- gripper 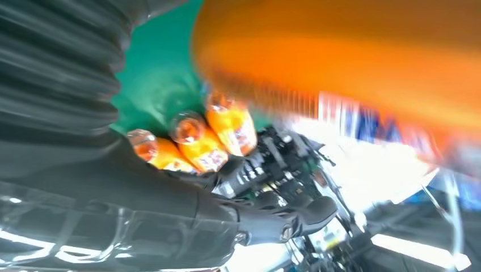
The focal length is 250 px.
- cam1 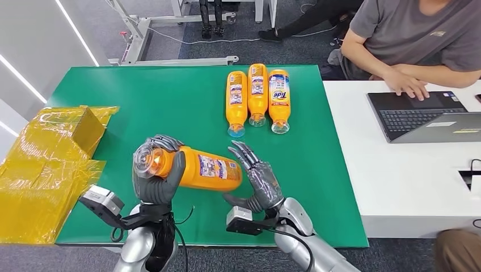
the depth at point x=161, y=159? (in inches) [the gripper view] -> Approximately 17.6 inches.
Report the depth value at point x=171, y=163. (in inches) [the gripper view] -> Approximately 18.8 inches.
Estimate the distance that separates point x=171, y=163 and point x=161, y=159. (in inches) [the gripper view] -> Approximately 1.3 inches.
